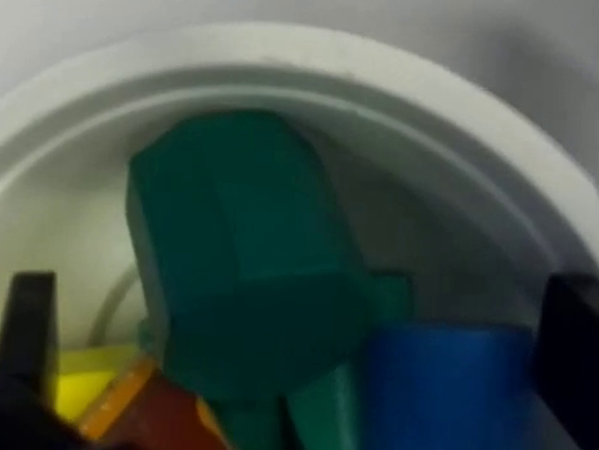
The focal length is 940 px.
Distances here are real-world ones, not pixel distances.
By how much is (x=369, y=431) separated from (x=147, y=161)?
62 mm

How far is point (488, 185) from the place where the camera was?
7.00 inches

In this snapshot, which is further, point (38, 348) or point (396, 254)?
point (396, 254)

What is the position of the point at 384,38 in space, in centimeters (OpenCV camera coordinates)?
(1.9, -4.4, 22.7)

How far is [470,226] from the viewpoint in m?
0.19

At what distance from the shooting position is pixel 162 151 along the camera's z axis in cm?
17.3

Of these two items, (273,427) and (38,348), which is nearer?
(38,348)

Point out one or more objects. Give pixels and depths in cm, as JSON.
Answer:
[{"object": "faceted green block", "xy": [245, 241], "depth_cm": 15.8}, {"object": "white bowl", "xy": [264, 48], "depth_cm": 16.6}, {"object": "blue cylinder", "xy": [451, 423], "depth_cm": 16.5}]

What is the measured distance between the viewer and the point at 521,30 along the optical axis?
22.6 cm

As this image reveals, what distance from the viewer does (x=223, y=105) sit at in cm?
17.5

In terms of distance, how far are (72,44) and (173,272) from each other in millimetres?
94

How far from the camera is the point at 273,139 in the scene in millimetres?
173

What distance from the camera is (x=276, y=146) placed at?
172 mm

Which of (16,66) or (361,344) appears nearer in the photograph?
(361,344)

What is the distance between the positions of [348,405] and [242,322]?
0.094 ft

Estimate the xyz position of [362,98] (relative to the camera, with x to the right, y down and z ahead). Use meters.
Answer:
(0.011, -0.022, 0.172)

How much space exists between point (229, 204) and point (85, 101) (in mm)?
31

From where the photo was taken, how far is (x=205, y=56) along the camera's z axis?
0.16 meters
